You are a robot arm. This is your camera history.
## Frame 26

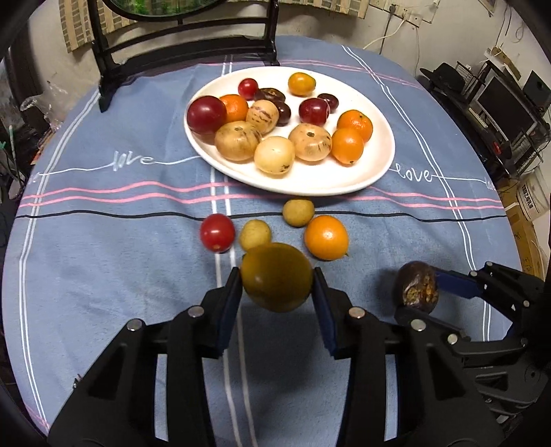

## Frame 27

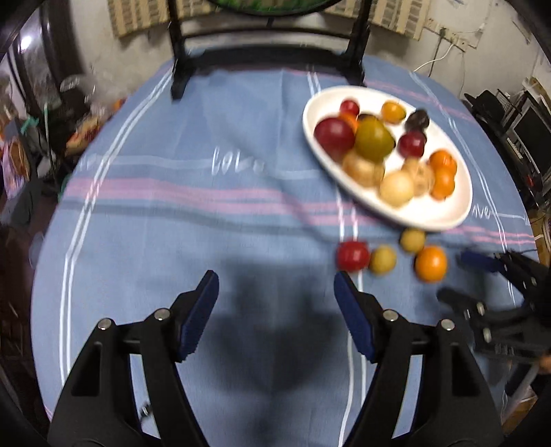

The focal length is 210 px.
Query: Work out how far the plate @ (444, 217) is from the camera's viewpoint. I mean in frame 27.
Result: The camera's distance to the plate @ (444, 217) comes out to 19.2 centimetres.
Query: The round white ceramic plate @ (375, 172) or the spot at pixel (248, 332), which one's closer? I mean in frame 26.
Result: Looking at the spot at pixel (248, 332) and the round white ceramic plate @ (375, 172), the camera sits closer to the spot at pixel (248, 332).
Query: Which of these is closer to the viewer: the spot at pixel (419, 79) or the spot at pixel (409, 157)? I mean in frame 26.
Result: In the comparison between the spot at pixel (419, 79) and the spot at pixel (409, 157), the closer to the camera is the spot at pixel (409, 157).
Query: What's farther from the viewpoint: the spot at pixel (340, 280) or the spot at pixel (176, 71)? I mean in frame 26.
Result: Of the spot at pixel (340, 280) and the spot at pixel (176, 71), the camera is farther from the spot at pixel (176, 71).
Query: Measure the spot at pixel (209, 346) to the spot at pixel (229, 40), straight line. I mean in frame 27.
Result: The distance separating the spot at pixel (209, 346) and the spot at pixel (229, 40) is roughly 112.4 centimetres.
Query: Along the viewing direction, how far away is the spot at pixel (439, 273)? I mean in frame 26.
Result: From where the picture was taken, the spot at pixel (439, 273) is about 12.9 centimetres away.
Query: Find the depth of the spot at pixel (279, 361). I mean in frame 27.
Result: The scene depth at the spot at pixel (279, 361) is 13.7 centimetres.
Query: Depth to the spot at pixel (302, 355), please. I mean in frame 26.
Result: The spot at pixel (302, 355) appears at a camera distance of 14.2 centimetres.
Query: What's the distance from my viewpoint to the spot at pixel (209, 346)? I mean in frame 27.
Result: The scene depth at the spot at pixel (209, 346) is 14.1 centimetres.
